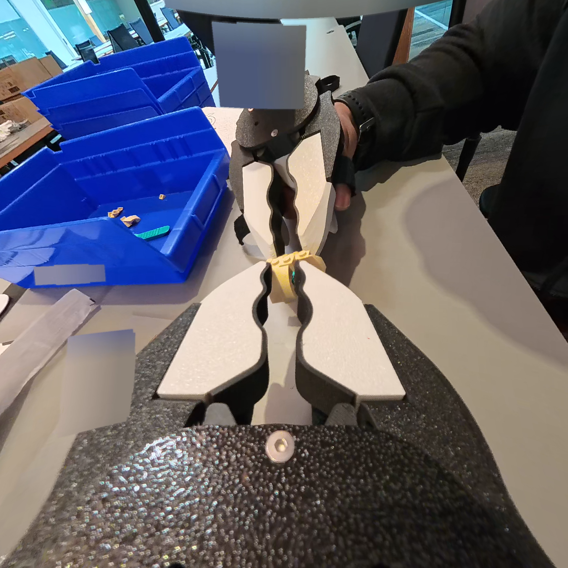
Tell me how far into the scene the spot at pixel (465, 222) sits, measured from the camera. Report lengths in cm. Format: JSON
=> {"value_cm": 22.6}
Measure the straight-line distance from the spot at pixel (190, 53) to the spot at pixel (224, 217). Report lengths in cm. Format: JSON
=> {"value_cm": 48.1}
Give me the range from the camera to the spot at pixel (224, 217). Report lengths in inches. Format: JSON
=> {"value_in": 12.8}
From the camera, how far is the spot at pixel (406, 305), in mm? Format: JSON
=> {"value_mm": 192}
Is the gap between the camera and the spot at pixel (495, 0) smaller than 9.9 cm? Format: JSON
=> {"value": false}
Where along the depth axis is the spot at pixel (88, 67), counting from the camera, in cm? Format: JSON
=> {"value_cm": 57.6}
